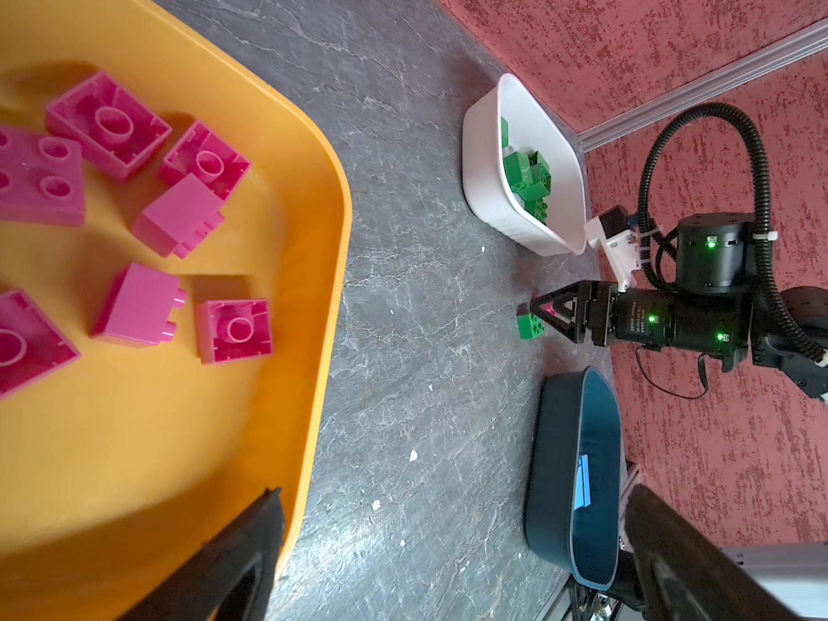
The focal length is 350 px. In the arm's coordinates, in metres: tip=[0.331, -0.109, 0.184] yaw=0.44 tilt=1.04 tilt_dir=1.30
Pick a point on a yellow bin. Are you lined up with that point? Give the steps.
Yellow bin: pixel (122, 458)
Going straight down, the gripper lands at: (233, 453)
Offset right in the image ≈ -0.047 m
Offset up in the image ≈ 0.003 m
Image right, in the arm's axes = (cos(yaw), sin(yaw)) = (cos(0.44), sin(0.44)) = (0.905, 0.426)
Image up, in the arm's axes = (-sin(yaw), cos(yaw)) = (-0.426, 0.905)
Move = offset right * image right + offset up * image up = -0.047 * (0.905, 0.426) + 0.003 * (-0.426, 0.905) = (-0.044, -0.017) m
New position = tip + move = (0.331, -0.109) + (-0.044, -0.017) = (0.287, -0.126) m
Distance to move = sqrt((-0.044)^2 + (-0.017)^2) = 0.047 m
Lined up (within 0.02 m)? 0.047 >= 0.02, so no
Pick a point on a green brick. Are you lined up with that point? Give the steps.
Green brick: pixel (529, 324)
Going straight down, the gripper lands at: (233, 453)
Offset right in the image ≈ 0.340 m
Offset up in the image ≈ 0.122 m
Image right, in the arm's axes = (cos(yaw), sin(yaw)) = (cos(0.44), sin(0.44)) = (0.905, 0.426)
Image up, in the arm's axes = (-sin(yaw), cos(yaw)) = (-0.426, 0.905)
Move = offset right * image right + offset up * image up = 0.340 * (0.905, 0.426) + 0.122 * (-0.426, 0.905) = (0.256, 0.255) m
New position = tip + move = (0.331, -0.109) + (0.256, 0.255) = (0.587, 0.146) m
Distance to move = sqrt(0.256^2 + 0.255^2) = 0.361 m
Lined up (within 0.02 m)? 0.361 >= 0.02, so no
